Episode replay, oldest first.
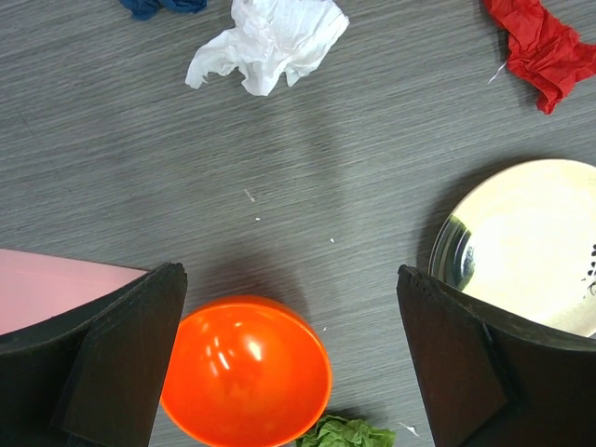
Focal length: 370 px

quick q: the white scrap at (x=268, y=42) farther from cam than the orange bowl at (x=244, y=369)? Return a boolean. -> False
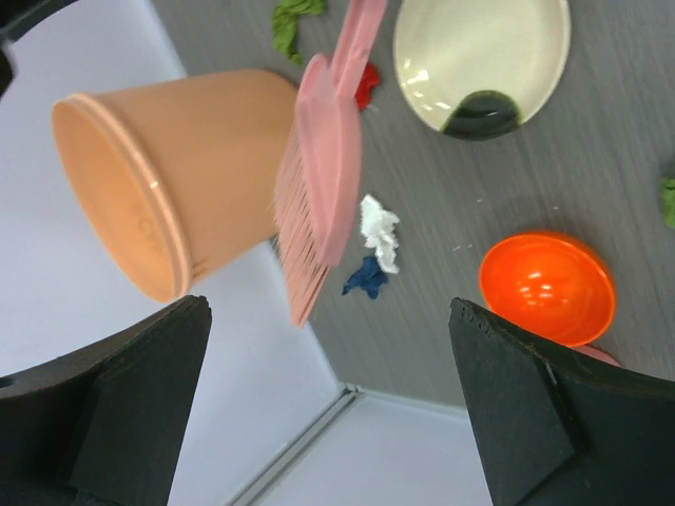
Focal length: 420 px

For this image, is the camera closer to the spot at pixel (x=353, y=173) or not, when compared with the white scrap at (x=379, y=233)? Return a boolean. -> True
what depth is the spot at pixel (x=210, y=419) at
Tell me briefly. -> The spot at pixel (x=210, y=419) sits 0.678 m from the camera.
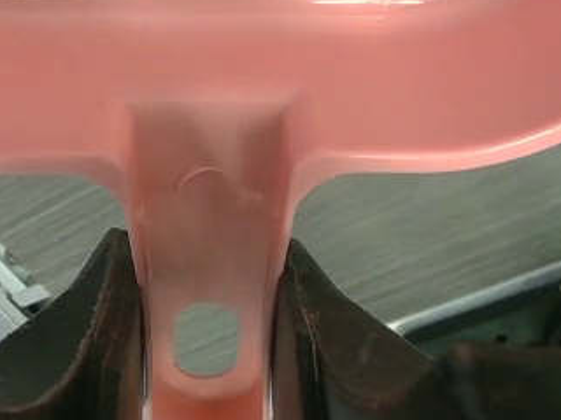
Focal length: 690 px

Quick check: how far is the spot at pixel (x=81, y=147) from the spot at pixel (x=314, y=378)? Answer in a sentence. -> The distance separating the spot at pixel (x=81, y=147) and the spot at pixel (x=314, y=378) is roughly 0.048 m.
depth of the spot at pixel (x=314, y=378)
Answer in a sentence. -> The z-distance from the camera to the spot at pixel (x=314, y=378) is 0.076 m.
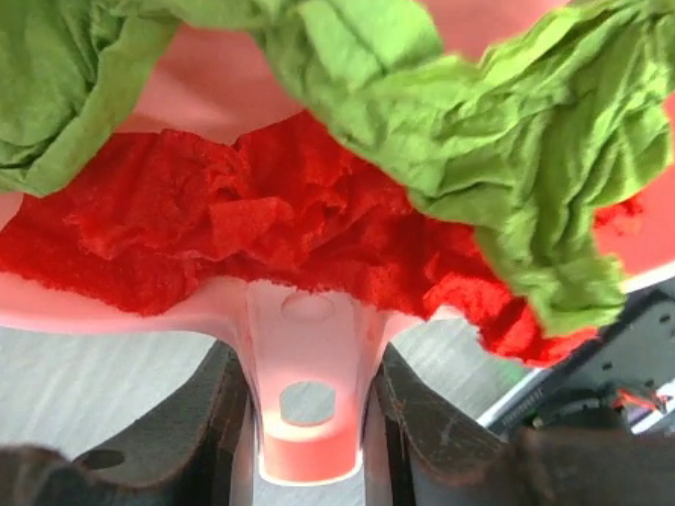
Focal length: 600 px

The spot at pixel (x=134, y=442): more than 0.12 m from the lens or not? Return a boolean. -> False
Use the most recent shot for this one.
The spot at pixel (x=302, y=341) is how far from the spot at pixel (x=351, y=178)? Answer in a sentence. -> The straight-line distance between the spot at pixel (x=351, y=178) and the spot at pixel (x=302, y=341) is 0.042 m.
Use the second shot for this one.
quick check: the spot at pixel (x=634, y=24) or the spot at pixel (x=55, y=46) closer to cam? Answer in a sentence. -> For the spot at pixel (x=634, y=24) versus the spot at pixel (x=55, y=46), closer to the camera is the spot at pixel (x=634, y=24).
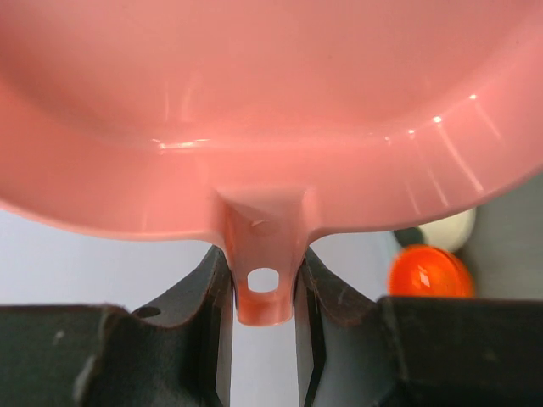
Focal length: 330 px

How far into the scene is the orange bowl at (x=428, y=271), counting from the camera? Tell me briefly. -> The depth of the orange bowl at (x=428, y=271) is 0.470 m.
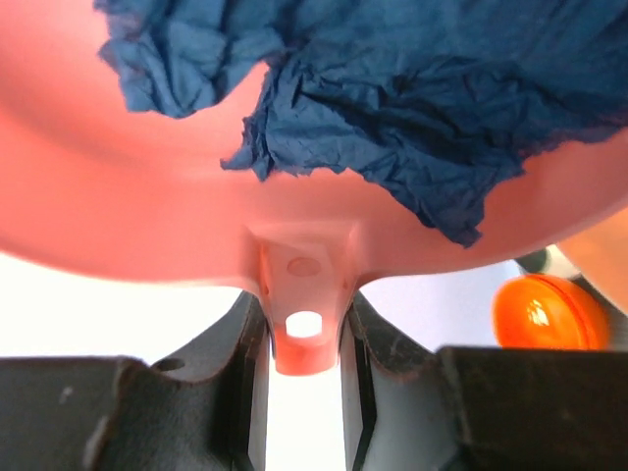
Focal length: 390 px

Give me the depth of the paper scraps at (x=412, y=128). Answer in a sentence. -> The range from the camera to the paper scraps at (x=412, y=128) is 0.094 m.
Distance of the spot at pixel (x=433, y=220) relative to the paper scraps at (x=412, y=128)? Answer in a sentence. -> The Euclidean distance from the paper scraps at (x=412, y=128) to the spot at pixel (x=433, y=220) measures 0.024 m.
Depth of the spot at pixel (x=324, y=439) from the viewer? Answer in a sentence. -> Along the camera's viewing axis, the spot at pixel (x=324, y=439) is 0.490 m out.
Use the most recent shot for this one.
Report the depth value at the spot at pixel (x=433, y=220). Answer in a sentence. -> As far as I can tell, the spot at pixel (x=433, y=220) is 0.098 m from the camera.
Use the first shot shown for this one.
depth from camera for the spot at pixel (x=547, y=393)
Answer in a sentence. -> The spot at pixel (x=547, y=393) is at a depth of 0.061 m.
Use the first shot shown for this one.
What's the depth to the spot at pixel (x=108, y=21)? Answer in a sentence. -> The spot at pixel (x=108, y=21) has a depth from the camera of 0.223 m.
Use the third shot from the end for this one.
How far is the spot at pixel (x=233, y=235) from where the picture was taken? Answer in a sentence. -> Looking through the camera, the spot at pixel (x=233, y=235) is about 0.089 m away.
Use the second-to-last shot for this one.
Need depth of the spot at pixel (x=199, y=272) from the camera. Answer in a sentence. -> The z-distance from the camera to the spot at pixel (x=199, y=272) is 0.102 m.
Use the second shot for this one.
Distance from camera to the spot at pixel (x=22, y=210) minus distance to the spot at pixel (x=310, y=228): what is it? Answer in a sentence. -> The depth of the spot at pixel (x=22, y=210) minus the depth of the spot at pixel (x=310, y=228) comes out to 0.356 m.
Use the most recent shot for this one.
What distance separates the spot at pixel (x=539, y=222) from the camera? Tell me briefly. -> The spot at pixel (x=539, y=222) sits 0.087 m from the camera.
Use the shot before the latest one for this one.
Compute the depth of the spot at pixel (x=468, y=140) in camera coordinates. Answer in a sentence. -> The estimated depth of the spot at pixel (x=468, y=140) from the camera is 0.089 m.
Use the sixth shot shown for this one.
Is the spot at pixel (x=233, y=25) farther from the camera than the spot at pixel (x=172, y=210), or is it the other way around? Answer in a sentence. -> Ranking the spot at pixel (x=233, y=25) and the spot at pixel (x=172, y=210) by depth, the farther comes out as the spot at pixel (x=172, y=210).
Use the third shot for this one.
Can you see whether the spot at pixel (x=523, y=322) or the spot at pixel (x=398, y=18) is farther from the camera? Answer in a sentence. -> Of the spot at pixel (x=523, y=322) and the spot at pixel (x=398, y=18), the one sitting further away is the spot at pixel (x=523, y=322).
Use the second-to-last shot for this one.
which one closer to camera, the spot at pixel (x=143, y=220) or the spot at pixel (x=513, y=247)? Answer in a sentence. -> The spot at pixel (x=143, y=220) and the spot at pixel (x=513, y=247) differ in depth, and the closer of them is the spot at pixel (x=143, y=220).
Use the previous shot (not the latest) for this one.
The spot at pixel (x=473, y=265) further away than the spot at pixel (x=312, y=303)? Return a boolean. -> True
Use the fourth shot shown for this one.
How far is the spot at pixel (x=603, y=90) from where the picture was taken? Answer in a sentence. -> The picture puts the spot at pixel (x=603, y=90) at a depth of 0.074 m.
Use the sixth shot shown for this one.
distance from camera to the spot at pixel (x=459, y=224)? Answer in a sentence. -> Seen from the camera, the spot at pixel (x=459, y=224) lies at a depth of 0.097 m.
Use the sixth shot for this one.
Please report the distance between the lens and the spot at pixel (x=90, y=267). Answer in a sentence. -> Measured from the camera, the spot at pixel (x=90, y=267) is 0.086 m away.
